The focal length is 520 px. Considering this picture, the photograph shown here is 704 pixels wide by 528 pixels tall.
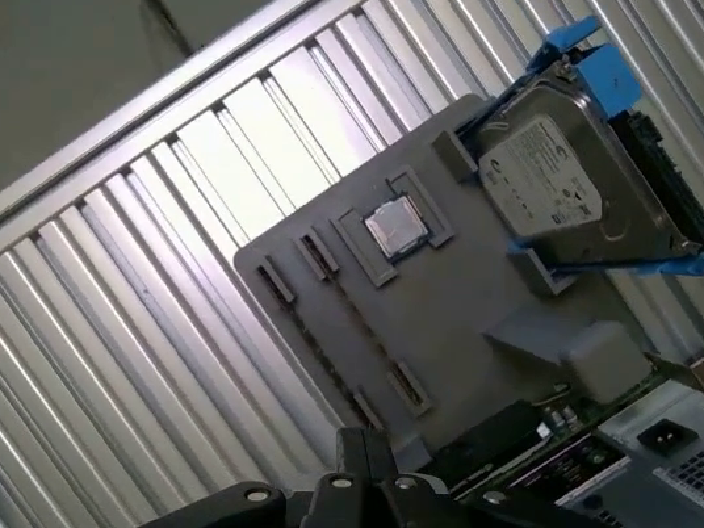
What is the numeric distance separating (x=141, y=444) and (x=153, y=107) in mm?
239

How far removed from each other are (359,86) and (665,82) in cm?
21.7

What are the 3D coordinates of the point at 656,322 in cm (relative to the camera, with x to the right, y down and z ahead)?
(21.7, 4.2, 37.9)

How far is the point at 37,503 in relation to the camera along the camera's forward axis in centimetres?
35.2

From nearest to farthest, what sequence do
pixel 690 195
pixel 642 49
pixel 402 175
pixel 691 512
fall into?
pixel 690 195
pixel 691 512
pixel 402 175
pixel 642 49

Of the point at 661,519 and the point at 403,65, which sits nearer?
the point at 661,519

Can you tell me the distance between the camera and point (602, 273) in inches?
14.80

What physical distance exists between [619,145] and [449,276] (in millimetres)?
161

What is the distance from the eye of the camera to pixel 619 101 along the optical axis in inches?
8.37

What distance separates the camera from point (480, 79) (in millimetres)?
372

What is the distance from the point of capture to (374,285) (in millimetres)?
358

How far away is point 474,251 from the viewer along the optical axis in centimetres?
36.3

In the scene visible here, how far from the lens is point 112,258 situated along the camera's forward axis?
35.8 centimetres

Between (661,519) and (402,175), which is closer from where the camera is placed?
(661,519)

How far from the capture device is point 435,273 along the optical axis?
36.1cm

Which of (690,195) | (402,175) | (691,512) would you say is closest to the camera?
(690,195)

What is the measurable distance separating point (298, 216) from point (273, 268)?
0.040 m

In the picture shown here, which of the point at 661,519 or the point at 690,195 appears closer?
the point at 690,195

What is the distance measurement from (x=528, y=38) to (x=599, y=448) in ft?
0.932

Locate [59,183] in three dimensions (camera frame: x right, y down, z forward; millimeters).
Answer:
(-208, -58, 359)

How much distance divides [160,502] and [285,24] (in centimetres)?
35.1

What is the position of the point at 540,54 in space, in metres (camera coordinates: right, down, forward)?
(0.079, -0.088, 0.224)

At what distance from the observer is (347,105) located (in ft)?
1.204
